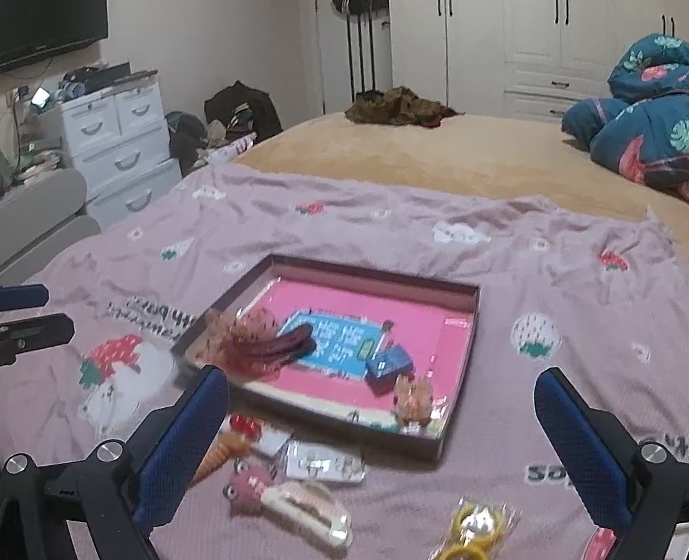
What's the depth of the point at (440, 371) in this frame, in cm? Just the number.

39.0

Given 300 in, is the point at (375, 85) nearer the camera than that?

Yes

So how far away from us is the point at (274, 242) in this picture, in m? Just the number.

0.631

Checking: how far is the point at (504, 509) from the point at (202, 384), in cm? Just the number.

26.9

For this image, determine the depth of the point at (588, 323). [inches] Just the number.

15.5

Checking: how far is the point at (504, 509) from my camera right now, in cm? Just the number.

24.6

